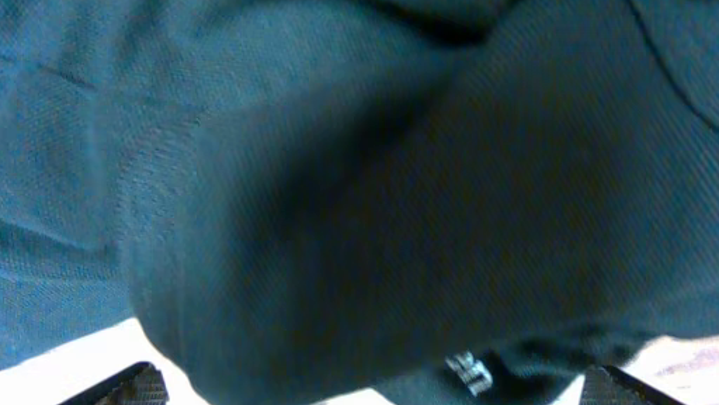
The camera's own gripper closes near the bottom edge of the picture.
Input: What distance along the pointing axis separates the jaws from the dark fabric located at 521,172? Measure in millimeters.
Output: around 9 mm
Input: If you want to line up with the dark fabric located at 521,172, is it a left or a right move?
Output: right
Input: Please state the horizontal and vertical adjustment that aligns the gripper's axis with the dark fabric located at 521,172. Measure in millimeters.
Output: right by 28 mm / up by 44 mm
